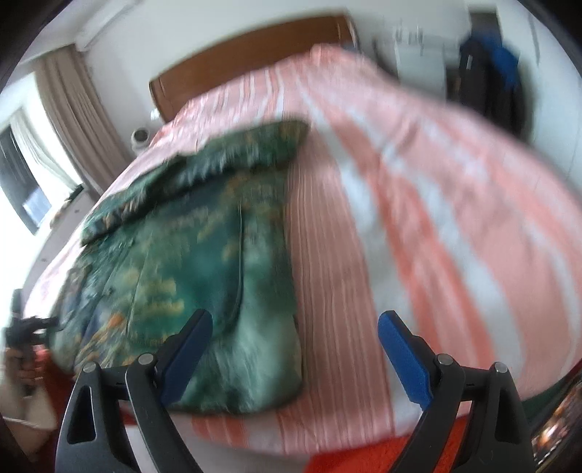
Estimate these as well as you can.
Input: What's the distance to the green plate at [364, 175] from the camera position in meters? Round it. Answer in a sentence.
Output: There isn't a green plate in this view.
